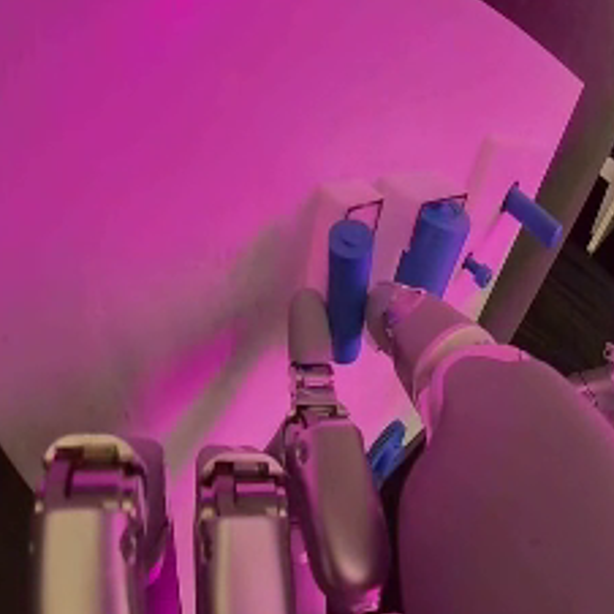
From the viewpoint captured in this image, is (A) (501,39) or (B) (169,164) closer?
(B) (169,164)

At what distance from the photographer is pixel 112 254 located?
0.088 meters

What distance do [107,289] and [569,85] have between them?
0.321 meters

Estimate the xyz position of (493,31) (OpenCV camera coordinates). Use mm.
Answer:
(78, -107, 142)

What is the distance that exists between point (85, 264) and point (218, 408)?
76 millimetres

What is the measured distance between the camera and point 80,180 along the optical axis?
0.075m

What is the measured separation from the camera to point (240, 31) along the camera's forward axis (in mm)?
84

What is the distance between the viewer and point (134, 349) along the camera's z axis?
0.105m

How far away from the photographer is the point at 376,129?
131 millimetres

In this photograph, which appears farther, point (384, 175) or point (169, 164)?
point (384, 175)

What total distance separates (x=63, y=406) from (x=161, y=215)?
5.1cm

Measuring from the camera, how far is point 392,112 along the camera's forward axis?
132 mm

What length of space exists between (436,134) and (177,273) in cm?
11.9

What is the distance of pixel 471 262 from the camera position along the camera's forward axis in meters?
0.233

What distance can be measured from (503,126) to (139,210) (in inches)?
7.77

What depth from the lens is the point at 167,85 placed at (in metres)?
0.079

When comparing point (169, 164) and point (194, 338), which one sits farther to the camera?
point (194, 338)

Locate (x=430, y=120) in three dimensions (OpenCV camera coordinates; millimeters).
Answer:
(50, -67, 148)

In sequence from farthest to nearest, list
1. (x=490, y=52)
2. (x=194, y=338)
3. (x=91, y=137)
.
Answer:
(x=490, y=52) → (x=194, y=338) → (x=91, y=137)

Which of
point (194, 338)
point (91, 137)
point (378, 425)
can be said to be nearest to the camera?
point (91, 137)

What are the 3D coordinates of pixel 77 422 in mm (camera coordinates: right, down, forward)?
(-70, 24, 98)

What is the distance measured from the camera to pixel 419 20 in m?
0.116

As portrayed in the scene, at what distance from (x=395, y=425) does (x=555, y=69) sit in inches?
11.11
